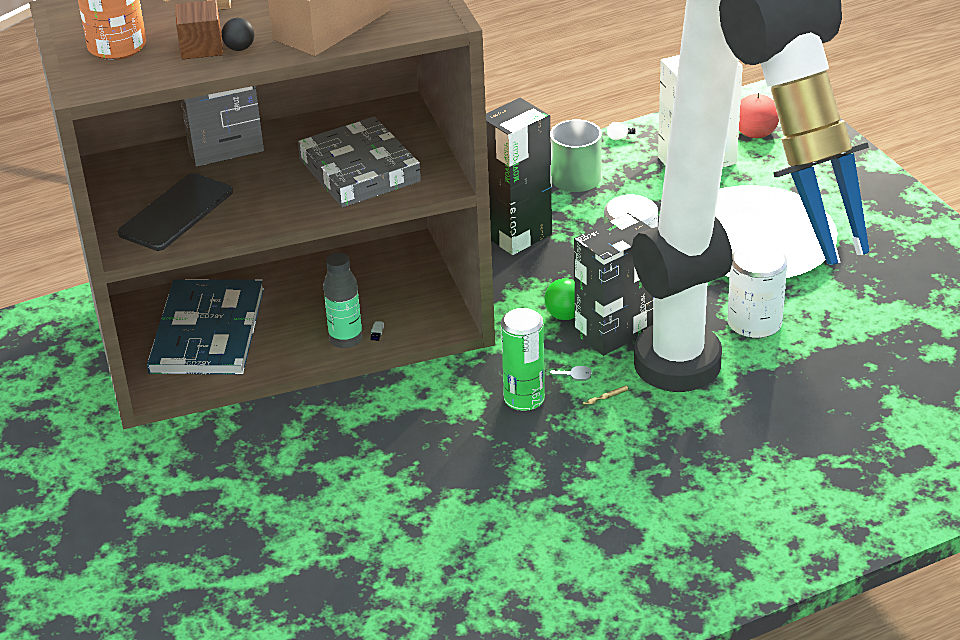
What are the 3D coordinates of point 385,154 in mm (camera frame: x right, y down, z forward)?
(-121, -211, 2311)

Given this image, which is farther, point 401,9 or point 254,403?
point 254,403

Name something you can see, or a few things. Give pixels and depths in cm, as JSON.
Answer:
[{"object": "mug", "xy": [576, 155], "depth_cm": 268.0}]

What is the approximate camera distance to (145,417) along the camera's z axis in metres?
2.338

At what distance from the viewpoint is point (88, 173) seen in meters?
2.357

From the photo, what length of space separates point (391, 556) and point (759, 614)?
1.426 feet

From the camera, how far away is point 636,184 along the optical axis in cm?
273.1

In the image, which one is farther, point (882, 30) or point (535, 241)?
point (882, 30)

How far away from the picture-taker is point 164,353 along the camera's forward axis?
2403mm

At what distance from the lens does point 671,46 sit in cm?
429.7

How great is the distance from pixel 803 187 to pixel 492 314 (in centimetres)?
61.0

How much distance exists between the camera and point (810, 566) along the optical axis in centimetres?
210.5

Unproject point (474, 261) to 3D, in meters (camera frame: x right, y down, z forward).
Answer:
(-0.007, -0.077, 2.378)

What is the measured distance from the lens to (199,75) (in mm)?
2087

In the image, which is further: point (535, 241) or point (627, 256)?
point (535, 241)

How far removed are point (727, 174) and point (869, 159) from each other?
22.1 cm

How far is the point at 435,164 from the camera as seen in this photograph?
234.4cm

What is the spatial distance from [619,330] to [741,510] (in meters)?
0.340
